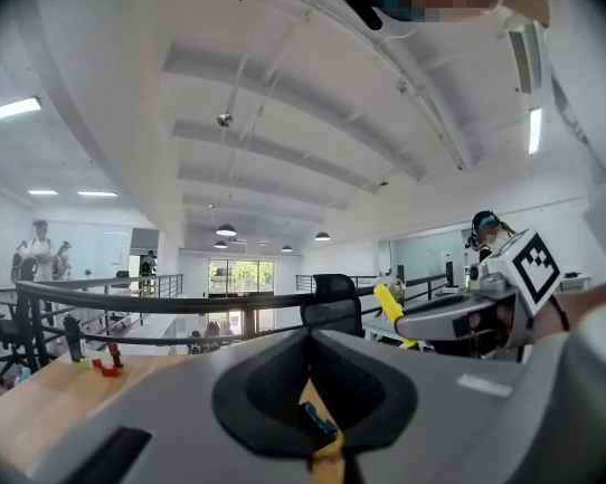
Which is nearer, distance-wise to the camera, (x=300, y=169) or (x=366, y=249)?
(x=300, y=169)

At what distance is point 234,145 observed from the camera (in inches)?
121.02

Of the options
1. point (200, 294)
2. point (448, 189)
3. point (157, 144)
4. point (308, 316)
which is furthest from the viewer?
point (200, 294)

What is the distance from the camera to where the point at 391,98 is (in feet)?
6.565

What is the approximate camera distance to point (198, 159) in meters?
3.508

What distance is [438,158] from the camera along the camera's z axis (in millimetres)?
3161

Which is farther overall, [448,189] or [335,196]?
[335,196]

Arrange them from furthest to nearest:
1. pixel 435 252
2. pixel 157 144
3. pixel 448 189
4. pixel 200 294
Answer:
pixel 200 294, pixel 435 252, pixel 448 189, pixel 157 144

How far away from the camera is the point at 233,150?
336.2 centimetres

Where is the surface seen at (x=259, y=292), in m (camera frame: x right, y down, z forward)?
(-1.594, 1.864, 5.998)

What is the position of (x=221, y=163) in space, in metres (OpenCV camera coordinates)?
(-2.022, -1.972, 3.797)

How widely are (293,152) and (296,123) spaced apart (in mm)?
887

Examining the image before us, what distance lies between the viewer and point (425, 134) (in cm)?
257.6

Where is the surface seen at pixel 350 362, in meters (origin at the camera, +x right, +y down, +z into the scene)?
(0.022, 0.056, 0.067)

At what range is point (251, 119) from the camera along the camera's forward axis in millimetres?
2612

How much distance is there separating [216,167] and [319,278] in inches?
168.94

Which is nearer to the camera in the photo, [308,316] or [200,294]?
[308,316]

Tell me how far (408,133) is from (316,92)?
1940 mm

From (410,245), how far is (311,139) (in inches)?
182.10

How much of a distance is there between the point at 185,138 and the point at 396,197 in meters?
5.470

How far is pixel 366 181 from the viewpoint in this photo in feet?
15.749

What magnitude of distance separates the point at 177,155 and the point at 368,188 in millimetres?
5270

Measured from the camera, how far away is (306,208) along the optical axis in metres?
6.096
